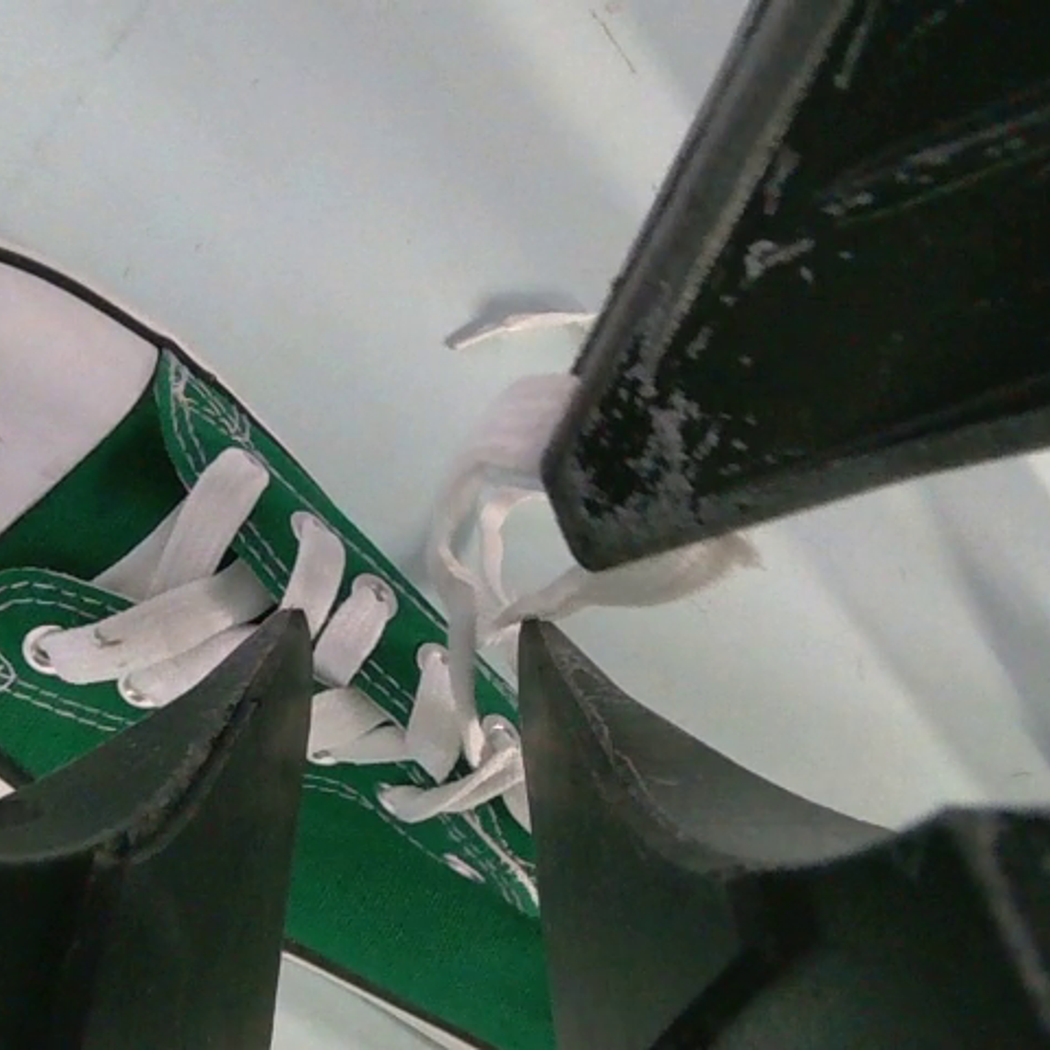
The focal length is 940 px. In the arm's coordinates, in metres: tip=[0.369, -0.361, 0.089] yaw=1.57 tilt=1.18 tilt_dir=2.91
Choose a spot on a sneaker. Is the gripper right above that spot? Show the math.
Sneaker: at (42, 523)
Spot straight below the gripper: (405, 638)
Error right in the picture ≈ -0.052 m
Error up in the picture ≈ 0.021 m
Picture right, in the arm's axes = (cos(yaw), sin(yaw)) = (cos(1.57), sin(1.57)) = (0.001, 1.000)
Picture up, in the arm's axes = (-sin(yaw), cos(yaw)) = (-1.000, 0.001)
Move = error right × picture right + error up × picture up = -0.052 × (0.001, 1.000) + 0.021 × (-1.000, 0.001) = (-0.021, -0.052) m
New position = tip + move = (0.369, -0.361) + (-0.021, -0.052) = (0.348, -0.413) m
Length of the move = √((-0.021)² + (-0.052)²) = 0.056 m
Lined up (within 0.02 m)? 0.056 ≥ 0.02, so no
